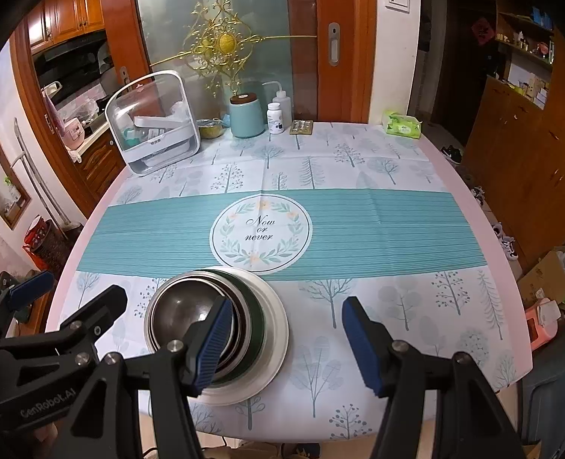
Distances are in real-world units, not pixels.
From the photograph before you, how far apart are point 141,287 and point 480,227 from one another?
30.37 inches

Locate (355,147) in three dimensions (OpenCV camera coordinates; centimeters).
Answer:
(21.6, -24.6, 63.2)

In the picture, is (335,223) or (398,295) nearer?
(398,295)

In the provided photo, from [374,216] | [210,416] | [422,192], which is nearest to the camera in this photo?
[210,416]

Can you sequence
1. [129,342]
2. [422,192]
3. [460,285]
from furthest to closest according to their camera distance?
1. [422,192]
2. [460,285]
3. [129,342]

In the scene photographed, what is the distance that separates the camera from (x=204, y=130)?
70.9cm

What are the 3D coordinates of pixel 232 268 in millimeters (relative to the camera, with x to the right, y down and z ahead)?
(-84, 64, 376)

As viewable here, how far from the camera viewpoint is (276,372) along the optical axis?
0.864 feet

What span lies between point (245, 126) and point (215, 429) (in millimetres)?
758

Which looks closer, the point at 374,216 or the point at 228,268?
the point at 228,268

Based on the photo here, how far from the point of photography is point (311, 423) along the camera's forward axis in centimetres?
22.4

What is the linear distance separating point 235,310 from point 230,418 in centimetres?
16.7

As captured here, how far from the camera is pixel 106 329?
86 mm

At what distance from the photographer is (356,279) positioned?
36.4cm

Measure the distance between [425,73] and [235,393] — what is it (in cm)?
360.4

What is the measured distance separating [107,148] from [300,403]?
1.874 meters

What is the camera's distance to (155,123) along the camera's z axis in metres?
0.535

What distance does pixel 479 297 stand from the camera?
0.995ft

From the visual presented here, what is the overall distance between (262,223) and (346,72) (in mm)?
602

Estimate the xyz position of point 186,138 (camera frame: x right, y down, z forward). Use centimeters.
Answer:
(-28.5, -27.3, 60.7)

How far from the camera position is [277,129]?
2.286 ft

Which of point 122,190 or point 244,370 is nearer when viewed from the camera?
point 244,370

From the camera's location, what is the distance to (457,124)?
82.32 inches
